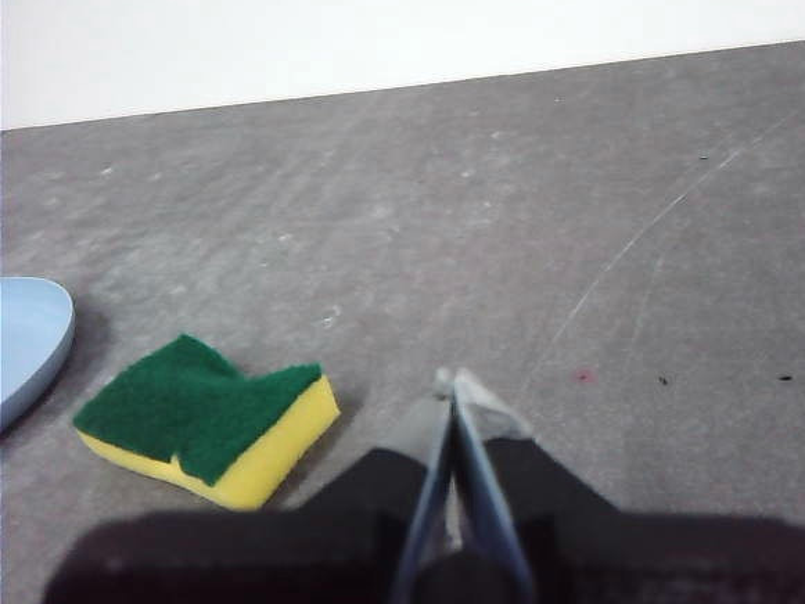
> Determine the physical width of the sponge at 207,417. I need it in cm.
6.1 cm
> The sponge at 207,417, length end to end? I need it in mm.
100 mm
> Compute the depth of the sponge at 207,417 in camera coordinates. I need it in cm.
27.6 cm
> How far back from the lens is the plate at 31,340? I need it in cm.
40.4 cm
